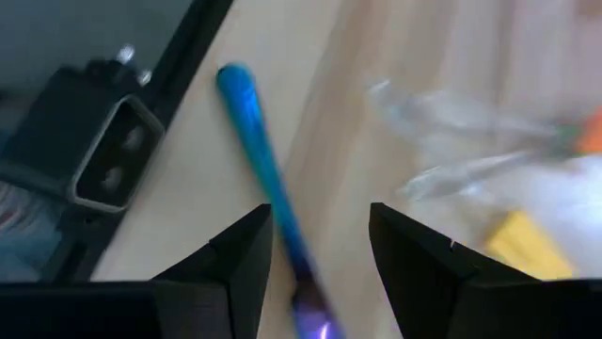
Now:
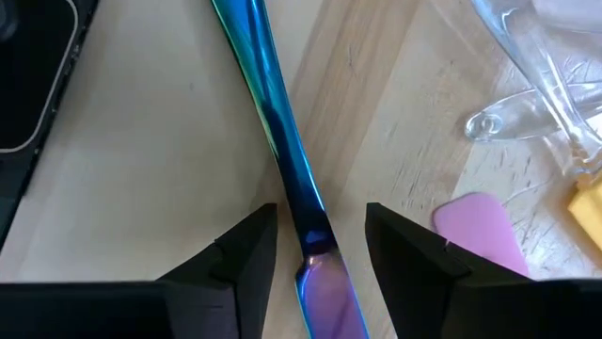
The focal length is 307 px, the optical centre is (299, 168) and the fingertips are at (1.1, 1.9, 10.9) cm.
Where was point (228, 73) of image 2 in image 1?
[244, 169]
